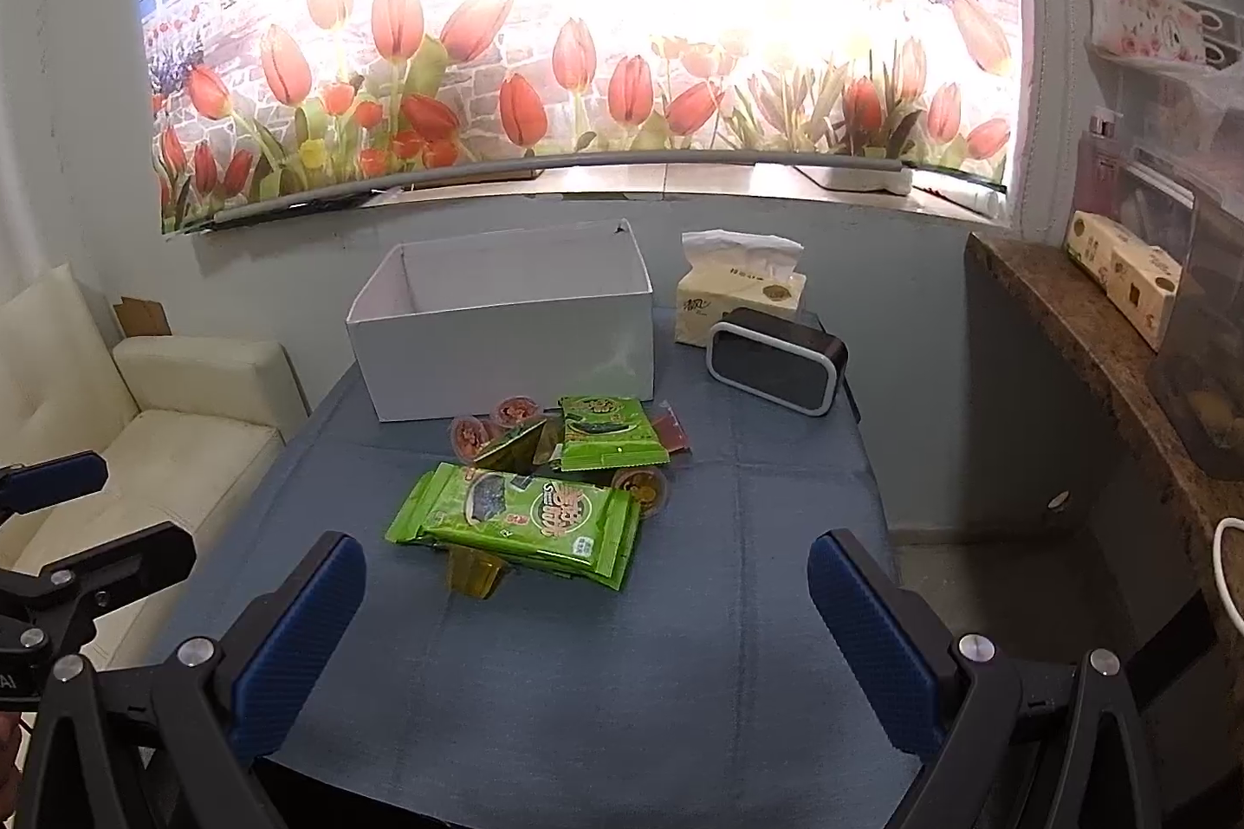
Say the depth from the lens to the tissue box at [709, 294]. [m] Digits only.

0.555

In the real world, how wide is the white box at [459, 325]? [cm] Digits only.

28.2

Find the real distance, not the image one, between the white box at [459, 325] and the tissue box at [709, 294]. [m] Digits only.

0.265

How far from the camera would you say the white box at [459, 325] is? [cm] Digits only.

46.9

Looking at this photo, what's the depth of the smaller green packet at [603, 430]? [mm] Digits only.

424

